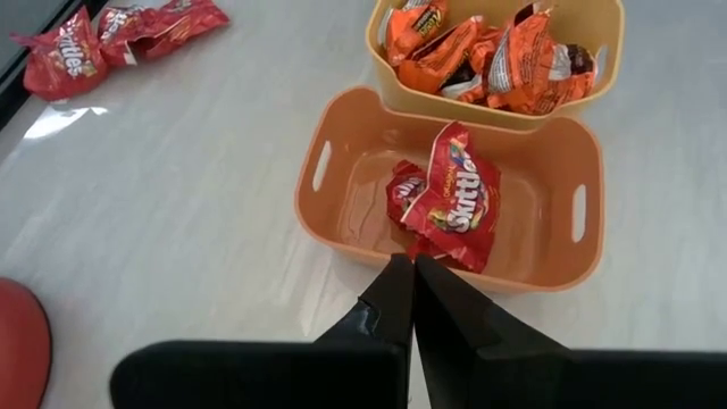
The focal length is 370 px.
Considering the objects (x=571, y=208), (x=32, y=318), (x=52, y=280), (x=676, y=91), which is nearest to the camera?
(x=571, y=208)

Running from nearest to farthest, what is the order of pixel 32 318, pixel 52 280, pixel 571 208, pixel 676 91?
pixel 571 208, pixel 32 318, pixel 52 280, pixel 676 91

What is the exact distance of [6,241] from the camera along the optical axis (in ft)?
0.876

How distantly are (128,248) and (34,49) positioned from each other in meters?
0.202

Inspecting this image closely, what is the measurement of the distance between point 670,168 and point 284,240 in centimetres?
26.9

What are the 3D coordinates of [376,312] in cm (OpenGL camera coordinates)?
(0.2, -1.9, -6.9)

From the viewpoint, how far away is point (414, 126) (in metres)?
0.241

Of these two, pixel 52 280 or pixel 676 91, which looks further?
pixel 676 91

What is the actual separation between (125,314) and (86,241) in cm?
6.7

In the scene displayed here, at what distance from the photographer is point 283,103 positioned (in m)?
0.299

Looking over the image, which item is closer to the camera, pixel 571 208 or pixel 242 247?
pixel 571 208

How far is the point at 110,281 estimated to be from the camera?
0.817 ft

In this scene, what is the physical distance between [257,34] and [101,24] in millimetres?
133

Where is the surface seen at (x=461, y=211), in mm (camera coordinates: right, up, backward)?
(53, -2, -207)

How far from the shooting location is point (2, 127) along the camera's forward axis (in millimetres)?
310

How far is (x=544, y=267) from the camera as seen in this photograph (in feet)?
0.720

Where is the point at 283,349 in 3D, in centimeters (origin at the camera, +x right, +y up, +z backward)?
(-0.8, -1.4, -3.5)

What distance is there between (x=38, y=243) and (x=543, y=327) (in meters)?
0.349

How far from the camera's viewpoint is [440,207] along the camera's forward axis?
0.680 ft

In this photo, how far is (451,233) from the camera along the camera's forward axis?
207 mm

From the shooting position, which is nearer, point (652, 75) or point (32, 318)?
point (32, 318)

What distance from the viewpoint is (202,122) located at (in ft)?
0.975

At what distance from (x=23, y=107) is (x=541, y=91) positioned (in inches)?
16.64
